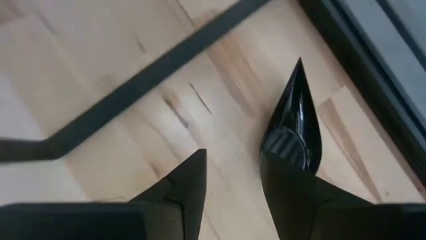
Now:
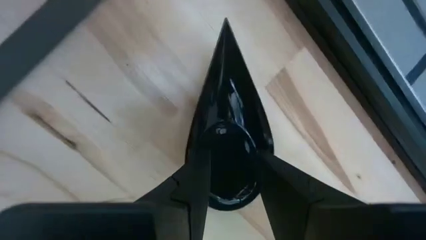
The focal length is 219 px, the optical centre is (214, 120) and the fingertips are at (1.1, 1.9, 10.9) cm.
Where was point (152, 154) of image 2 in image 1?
[233, 140]
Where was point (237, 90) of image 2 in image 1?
[303, 111]
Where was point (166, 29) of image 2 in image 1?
[254, 61]
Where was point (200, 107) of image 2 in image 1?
[274, 116]
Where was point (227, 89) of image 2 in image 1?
[296, 109]
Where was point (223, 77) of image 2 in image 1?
[293, 100]
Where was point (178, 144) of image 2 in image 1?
[252, 137]
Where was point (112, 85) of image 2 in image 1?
[217, 91]
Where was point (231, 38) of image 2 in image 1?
[301, 72]
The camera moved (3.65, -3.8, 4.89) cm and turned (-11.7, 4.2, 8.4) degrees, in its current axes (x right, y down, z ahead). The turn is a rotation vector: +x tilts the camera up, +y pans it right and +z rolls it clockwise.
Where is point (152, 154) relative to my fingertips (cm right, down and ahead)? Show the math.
Match in image 1: (233, 140)
Lens distortion: small
Without the rotation = (233, 140) rotated by (11.7, -4.2, -8.4) degrees = (216, 93)
Parallax in x = 216 - 152 = 64 px
Pixels from centre = 216 - 214 = 2 px
Depth = (focal length * move right - pixels from centre * move ahead) / parallax = (219 * 3.65 - 2 * 4.89) / 64 = (799.35 - 9.78) / 64 = 789.57 / 64 = 12.3 cm
Right of the camera = (x - centre x) * depth / focal length = (152 - 214) * 12.3 / 219 = -3.5 cm
Down from the camera = (y - centre y) * depth / focal length = (154 - 120) * 12.3 / 219 = 1.9 cm
Offset = (right, down, depth) - fingertips = (-3.5, 1.9, 12.3) - (1.1, 1.9, 10.9) = (-4.6, 0.0, 1.4) cm
Is that point where the fingertips would close? maybe
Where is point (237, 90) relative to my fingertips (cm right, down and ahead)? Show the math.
Match in image 1: (303, 111)
Lens distortion: small
Without the rotation = (303, 111) rotated by (11.7, -4.2, -8.4) degrees = (282, 54)
Parallax in x = 282 - 237 = 45 px
Pixels from centre = 282 - 214 = 68 px
Depth = (focal length * move right - pixels from centre * move ahead) / parallax = (219 * 3.65 - 68 * 4.89) / 45 = (799.35 - 332.52) / 45 = 466.83 / 45 = 10.4 cm
Right of the camera = (x - centre x) * depth / focal length = (237 - 214) * 10.4 / 219 = 1.1 cm
Down from the camera = (y - centre y) * depth / focal length = (90 - 120) * 10.4 / 219 = -1.4 cm
Offset = (right, down, depth) - fingertips = (1.1, -1.4, 10.4) - (1.1, 1.9, 10.9) = (0.0, -3.3, -0.5) cm
Is that point where the fingertips would close? no
